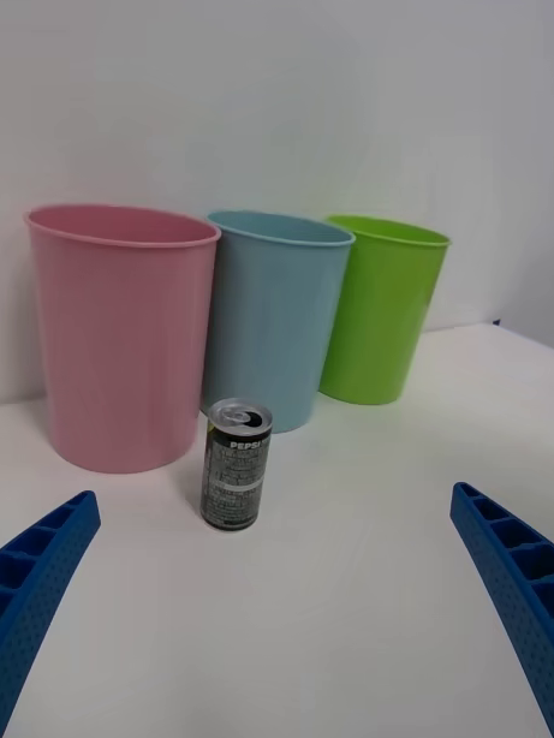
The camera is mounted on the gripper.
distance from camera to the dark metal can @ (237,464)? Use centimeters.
37.2 centimeters
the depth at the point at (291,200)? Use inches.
24.1 inches
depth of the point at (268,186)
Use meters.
0.586 meters
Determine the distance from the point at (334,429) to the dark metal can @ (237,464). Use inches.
9.1 inches
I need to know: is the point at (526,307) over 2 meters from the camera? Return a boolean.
false
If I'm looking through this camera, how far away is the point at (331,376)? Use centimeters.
64.0 centimeters
